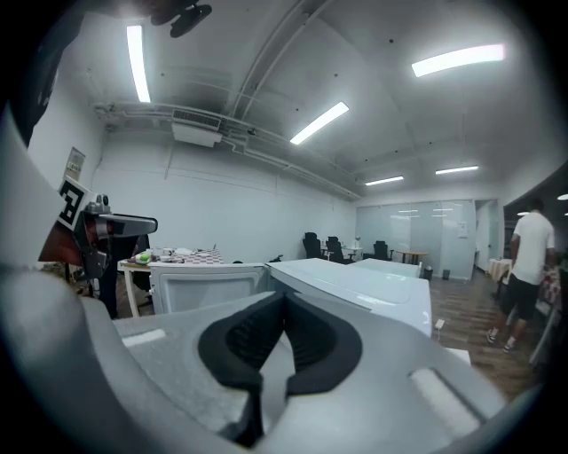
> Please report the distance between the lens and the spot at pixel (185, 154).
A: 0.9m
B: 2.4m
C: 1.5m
B
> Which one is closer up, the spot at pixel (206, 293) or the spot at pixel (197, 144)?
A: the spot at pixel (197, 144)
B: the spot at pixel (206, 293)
B
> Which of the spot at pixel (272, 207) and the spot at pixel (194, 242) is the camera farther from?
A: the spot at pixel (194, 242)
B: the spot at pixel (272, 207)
B
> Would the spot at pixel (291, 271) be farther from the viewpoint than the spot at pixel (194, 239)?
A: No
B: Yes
A
